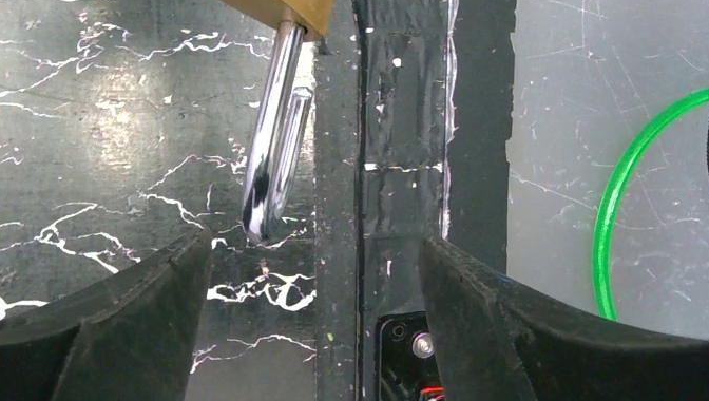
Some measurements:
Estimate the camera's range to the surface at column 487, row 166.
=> 35.9 cm
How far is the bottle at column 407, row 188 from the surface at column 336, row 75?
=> Not in the image
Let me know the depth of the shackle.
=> 11.7 cm
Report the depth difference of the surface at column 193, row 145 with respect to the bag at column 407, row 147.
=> No bag in view
